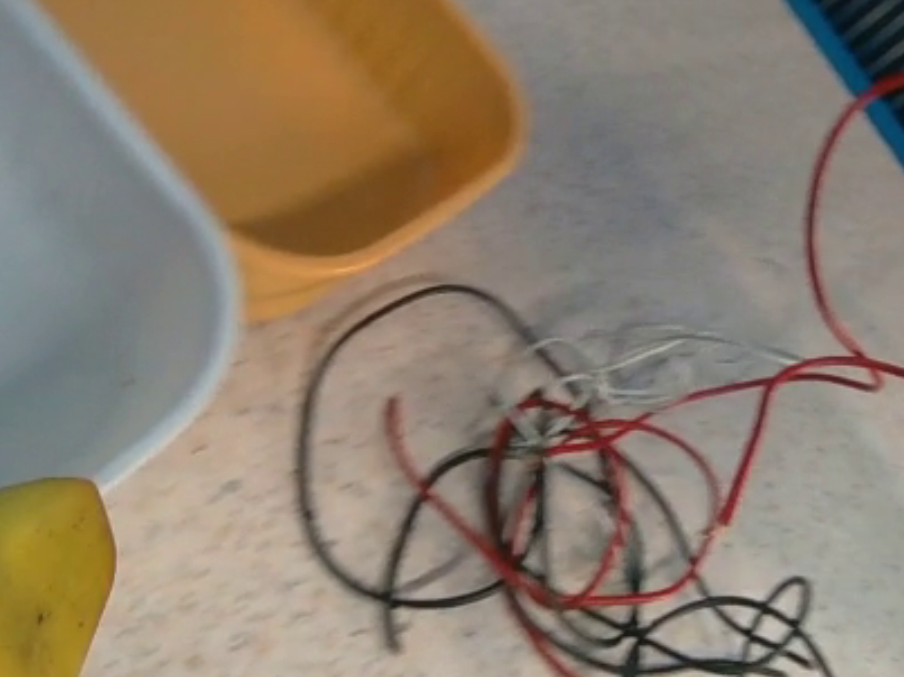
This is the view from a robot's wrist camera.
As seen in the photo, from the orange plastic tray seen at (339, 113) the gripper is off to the right.
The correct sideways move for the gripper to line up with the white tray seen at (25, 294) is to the left.
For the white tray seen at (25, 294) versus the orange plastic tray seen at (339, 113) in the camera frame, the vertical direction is down.
